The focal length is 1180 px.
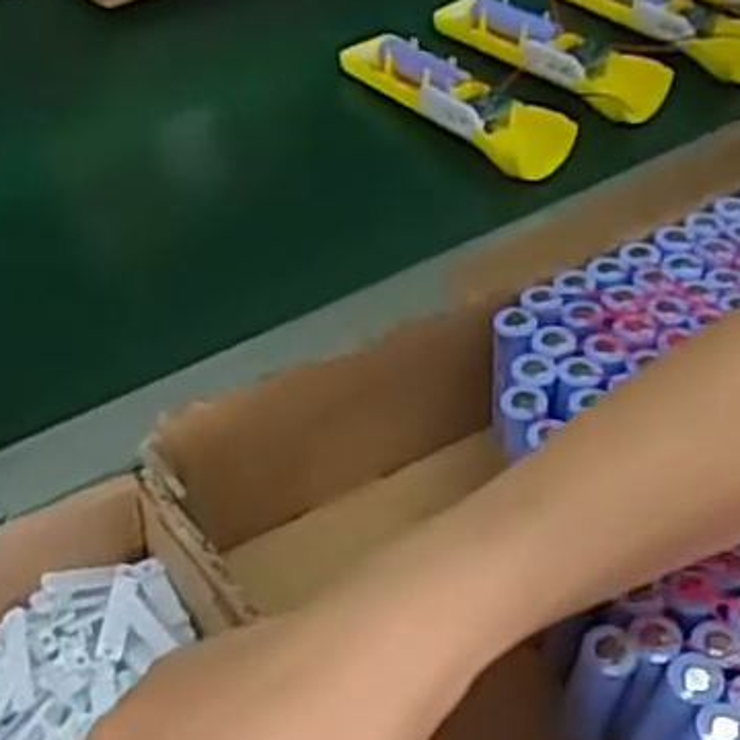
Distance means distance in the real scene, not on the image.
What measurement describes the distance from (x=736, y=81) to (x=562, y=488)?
0.491 metres

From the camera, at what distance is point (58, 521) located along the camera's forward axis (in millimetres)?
415

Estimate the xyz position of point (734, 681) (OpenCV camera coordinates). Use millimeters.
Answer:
(117, 100, 376)

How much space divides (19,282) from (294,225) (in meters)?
0.198

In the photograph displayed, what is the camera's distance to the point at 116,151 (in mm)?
813

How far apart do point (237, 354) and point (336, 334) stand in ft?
0.177

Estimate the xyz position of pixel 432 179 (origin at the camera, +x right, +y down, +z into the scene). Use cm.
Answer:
(3.8, -11.5, 71.9)

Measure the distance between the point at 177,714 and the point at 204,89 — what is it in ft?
1.922

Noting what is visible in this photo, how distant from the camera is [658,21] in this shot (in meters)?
0.753

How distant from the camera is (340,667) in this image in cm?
31.0

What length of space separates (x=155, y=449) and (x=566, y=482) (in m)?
0.160

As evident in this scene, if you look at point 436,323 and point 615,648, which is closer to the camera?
point 615,648

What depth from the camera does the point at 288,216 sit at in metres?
0.840

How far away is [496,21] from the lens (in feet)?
2.445

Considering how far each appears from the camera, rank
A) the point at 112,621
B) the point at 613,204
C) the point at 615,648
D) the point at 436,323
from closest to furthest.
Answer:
the point at 615,648 < the point at 112,621 < the point at 436,323 < the point at 613,204

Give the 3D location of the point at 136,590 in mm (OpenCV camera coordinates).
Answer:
(-85, 80, 426)

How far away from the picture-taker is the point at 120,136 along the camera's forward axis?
31.92 inches

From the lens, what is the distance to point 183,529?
398 mm

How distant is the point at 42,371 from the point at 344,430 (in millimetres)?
429

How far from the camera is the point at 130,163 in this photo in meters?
0.819

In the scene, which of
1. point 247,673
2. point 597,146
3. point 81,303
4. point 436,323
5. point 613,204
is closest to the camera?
point 247,673
